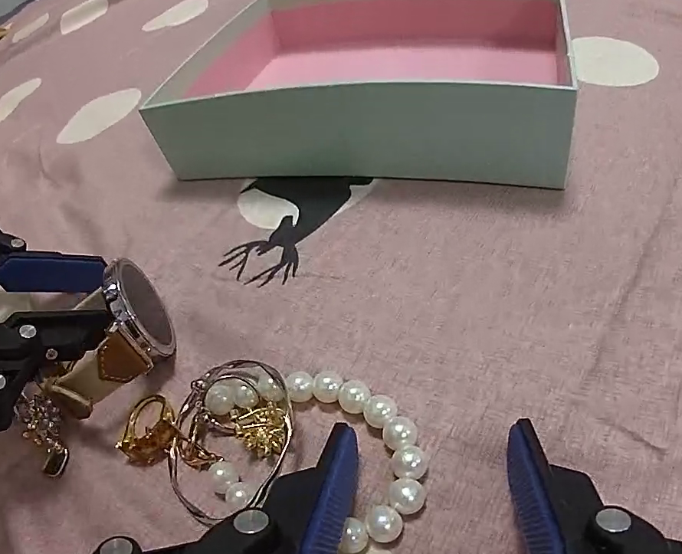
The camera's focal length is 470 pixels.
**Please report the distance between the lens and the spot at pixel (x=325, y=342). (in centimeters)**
15.5 centimetres

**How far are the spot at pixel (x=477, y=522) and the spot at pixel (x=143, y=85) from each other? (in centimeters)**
35.1 centimetres

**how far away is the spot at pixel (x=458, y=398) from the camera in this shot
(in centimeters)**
13.1 centimetres

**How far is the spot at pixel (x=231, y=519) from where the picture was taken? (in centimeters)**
7.9 centimetres

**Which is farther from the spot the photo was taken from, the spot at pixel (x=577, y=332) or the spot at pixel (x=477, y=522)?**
The spot at pixel (x=577, y=332)

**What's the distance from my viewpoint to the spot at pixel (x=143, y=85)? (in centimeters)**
31.6 centimetres

